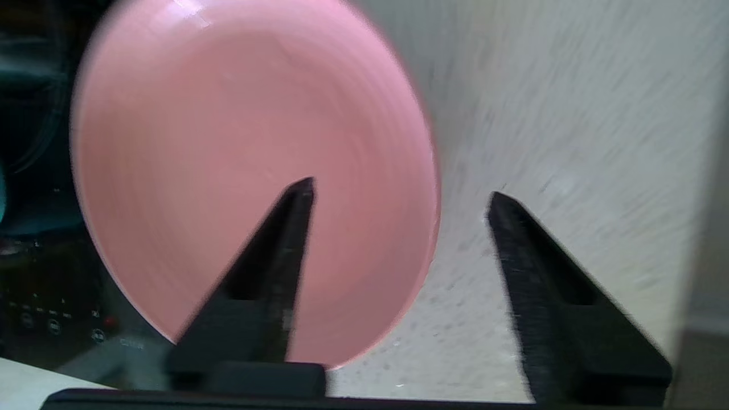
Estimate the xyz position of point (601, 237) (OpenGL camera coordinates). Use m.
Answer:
(0.112, -0.013, -0.175)

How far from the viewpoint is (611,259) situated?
6.91 inches

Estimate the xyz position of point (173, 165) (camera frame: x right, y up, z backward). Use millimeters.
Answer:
(-107, 25, -207)

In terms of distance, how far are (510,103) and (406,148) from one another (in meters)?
0.052

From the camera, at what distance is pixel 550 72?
0.165m

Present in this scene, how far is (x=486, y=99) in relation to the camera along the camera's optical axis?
0.571 ft

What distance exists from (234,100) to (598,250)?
19.9 cm

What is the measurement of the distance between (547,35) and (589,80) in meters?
0.027

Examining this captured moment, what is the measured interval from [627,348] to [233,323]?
7.7 cm

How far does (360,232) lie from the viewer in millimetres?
194

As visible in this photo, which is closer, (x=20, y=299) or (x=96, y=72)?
(x=96, y=72)

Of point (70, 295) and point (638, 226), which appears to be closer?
point (638, 226)

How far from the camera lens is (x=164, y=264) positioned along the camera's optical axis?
0.667ft

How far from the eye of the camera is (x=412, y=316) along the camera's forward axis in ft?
0.685

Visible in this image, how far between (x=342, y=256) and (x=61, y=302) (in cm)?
25.4

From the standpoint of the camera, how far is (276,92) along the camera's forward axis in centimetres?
19.4

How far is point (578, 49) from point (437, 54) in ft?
0.199

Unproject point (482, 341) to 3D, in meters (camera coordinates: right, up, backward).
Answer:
(0.064, -0.071, -0.201)

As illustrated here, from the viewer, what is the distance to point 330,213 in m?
0.199

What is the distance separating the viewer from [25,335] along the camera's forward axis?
0.316m

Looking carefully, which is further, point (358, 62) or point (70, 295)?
point (70, 295)
